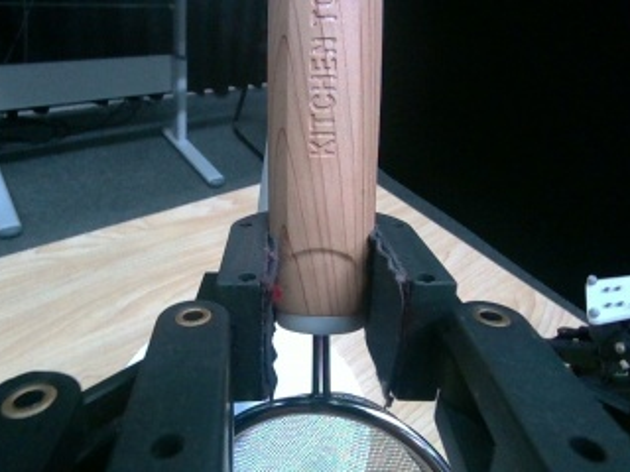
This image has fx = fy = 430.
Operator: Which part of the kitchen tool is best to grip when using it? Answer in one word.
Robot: Handle
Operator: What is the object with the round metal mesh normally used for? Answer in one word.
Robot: Straining
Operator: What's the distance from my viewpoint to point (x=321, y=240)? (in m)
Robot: 0.092 m
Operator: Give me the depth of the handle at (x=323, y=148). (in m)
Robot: 0.089 m
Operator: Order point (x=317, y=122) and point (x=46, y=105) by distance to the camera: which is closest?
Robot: point (x=317, y=122)
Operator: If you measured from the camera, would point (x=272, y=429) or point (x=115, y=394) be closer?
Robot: point (x=115, y=394)
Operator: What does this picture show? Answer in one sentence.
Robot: A black robotic gripper is holding a mesh kitchen strainer by its wooden handle above a light wood table.
